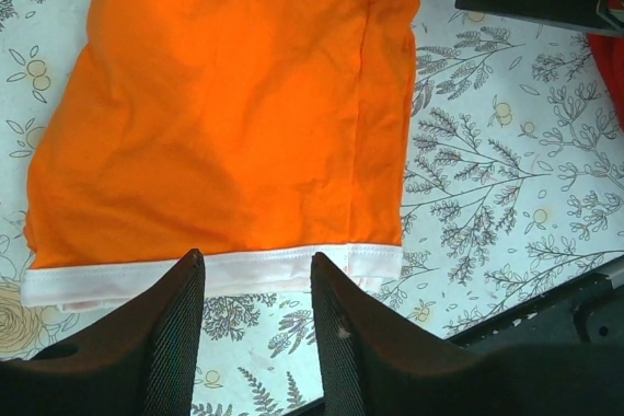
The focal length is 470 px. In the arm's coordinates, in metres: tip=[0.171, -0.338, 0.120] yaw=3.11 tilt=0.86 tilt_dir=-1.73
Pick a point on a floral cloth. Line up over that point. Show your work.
Floral cloth: pixel (539, 196)
Going straight down, the gripper lands at: (236, 234)
Offset right in the picture ≈ 0.188 m
Offset up in the picture ≈ 0.019 m
Picture right, in the arm's axes = (cos(yaw), sin(yaw)) = (cos(3.11), sin(3.11)) = (-1.000, 0.032)
Picture up, in the arm's axes = (-sin(yaw), cos(yaw)) = (-0.032, -1.000)
Move = offset right × picture right + offset up × picture up = 0.188 × (-1.000, 0.032) + 0.019 × (-0.032, -1.000) = (-0.189, -0.013) m
Goal = tip + move = (0.171, -0.338) + (-0.189, -0.013) = (-0.018, -0.351) m
Distance to move = √((-0.189)² + (-0.013)²) = 0.189 m
Lined up before moving (within 0.02 m)? 0.189 ≥ 0.02, so no
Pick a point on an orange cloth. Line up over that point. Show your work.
Orange cloth: pixel (223, 145)
Going straight down, the gripper lands at: (236, 234)
Offset right in the picture ≈ -0.006 m
Offset up in the picture ≈ 0.045 m
Picture right, in the arm's axes = (cos(yaw), sin(yaw)) = (cos(3.11), sin(3.11)) = (-1.000, 0.032)
Picture up, in the arm's axes = (-sin(yaw), cos(yaw)) = (-0.032, -1.000)
Move = offset right × picture right + offset up × picture up = -0.006 × (-1.000, 0.032) + 0.045 × (-0.032, -1.000) = (0.005, -0.045) m
Goal = tip + move = (0.171, -0.338) + (0.005, -0.045) = (0.176, -0.383) m
Distance to move = √(0.005² + (-0.045)²) = 0.045 m
Lined up before moving (within 0.02 m)? 0.045 ≥ 0.02, so no
